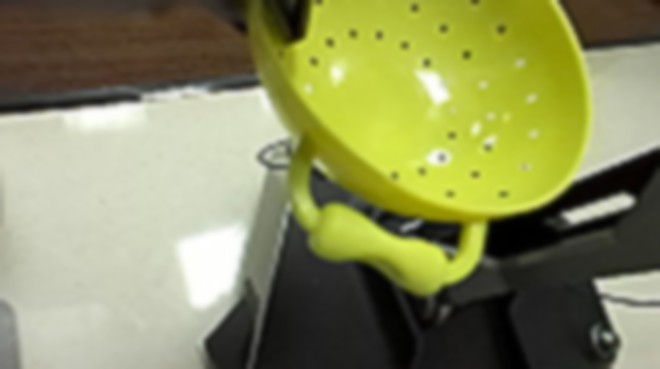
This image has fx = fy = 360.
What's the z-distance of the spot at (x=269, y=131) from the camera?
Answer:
Roughly 86.0 cm.
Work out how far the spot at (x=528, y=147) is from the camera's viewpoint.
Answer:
That's 15.1 cm.
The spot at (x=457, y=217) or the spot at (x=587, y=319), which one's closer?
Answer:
The spot at (x=457, y=217) is nearer.
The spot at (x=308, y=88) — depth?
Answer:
About 15.1 cm.
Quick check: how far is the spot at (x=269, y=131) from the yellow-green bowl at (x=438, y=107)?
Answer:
roughly 73.4 cm
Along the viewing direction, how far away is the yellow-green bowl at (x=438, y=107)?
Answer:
Depth: 15.9 cm.
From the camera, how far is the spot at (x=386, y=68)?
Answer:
The camera is 15.6 cm from the spot at (x=386, y=68).
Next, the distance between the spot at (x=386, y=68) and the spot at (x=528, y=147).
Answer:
The distance is about 6.9 cm.
